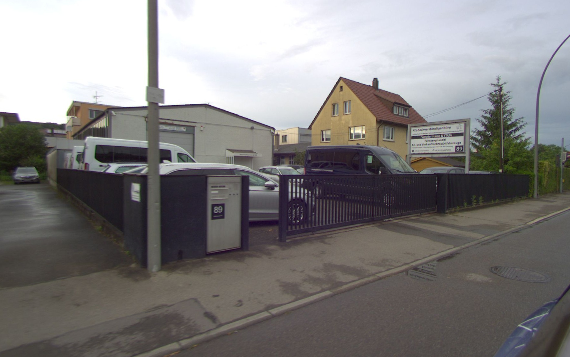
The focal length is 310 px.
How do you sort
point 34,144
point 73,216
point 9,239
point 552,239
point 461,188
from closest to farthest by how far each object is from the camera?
point 9,239, point 552,239, point 73,216, point 461,188, point 34,144

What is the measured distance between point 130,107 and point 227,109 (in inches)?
327

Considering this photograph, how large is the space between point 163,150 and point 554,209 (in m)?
16.7

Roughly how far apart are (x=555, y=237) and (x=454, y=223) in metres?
2.18

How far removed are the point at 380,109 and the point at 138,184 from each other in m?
30.5

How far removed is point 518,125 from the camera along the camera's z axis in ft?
84.4

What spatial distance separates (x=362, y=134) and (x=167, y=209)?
29.2 meters

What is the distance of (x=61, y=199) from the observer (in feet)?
46.1

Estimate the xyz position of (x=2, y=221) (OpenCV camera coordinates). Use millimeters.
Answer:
(-7288, 1076, 7852)

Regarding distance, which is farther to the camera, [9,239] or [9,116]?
[9,116]

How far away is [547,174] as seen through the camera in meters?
20.1

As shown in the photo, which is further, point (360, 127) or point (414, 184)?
point (360, 127)

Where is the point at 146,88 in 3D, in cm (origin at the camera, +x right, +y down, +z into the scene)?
(-183, -114, 401)

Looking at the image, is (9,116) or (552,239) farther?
(9,116)

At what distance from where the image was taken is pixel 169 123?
2491cm

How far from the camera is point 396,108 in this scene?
112 ft

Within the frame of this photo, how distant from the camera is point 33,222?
765 cm

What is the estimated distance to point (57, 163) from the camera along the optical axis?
20216 mm

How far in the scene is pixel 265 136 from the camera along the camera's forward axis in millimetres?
31104

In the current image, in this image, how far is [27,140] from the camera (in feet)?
113

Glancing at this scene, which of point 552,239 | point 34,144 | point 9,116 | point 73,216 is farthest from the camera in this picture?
point 9,116

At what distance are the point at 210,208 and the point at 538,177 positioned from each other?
20864 millimetres

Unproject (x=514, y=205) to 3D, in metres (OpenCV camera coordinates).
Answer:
(10.28, 1.14, 13.90)
